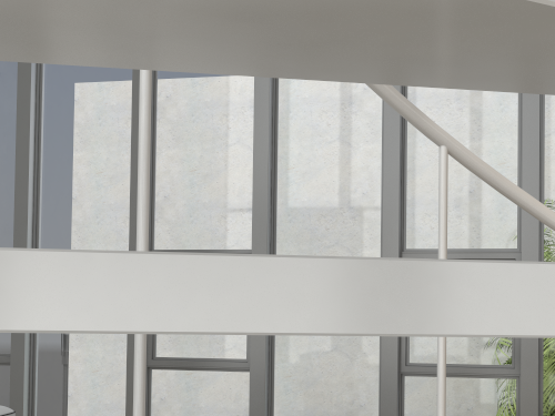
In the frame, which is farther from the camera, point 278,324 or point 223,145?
point 223,145

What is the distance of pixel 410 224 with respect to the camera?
6.64 metres

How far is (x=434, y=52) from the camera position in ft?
2.28

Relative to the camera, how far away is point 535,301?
0.76 m

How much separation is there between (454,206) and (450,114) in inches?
24.6

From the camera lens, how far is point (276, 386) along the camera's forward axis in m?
6.77

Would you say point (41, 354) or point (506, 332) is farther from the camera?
point (41, 354)

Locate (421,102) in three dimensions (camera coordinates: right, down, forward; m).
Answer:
(0.98, -0.71, 6.72)

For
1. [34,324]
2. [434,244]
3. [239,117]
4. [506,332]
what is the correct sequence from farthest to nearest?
[239,117] > [434,244] > [506,332] > [34,324]

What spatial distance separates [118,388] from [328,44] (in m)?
6.67

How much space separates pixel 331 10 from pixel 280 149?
6352mm

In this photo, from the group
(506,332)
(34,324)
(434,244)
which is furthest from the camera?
(434,244)

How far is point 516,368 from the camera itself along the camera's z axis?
6.30m

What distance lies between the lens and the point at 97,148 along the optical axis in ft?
24.1

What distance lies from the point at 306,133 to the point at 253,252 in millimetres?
908

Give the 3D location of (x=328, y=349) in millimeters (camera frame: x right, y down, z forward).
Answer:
(346, 975, 6698)

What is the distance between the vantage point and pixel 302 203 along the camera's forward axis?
22.5ft

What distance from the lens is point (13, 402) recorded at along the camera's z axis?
7177mm

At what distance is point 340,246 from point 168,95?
1687 mm

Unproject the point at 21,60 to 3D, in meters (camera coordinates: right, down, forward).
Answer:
(-0.19, -0.11, 0.75)

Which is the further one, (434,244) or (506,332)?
(434,244)

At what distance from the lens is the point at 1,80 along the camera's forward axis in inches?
300

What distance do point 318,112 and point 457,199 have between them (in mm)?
1153
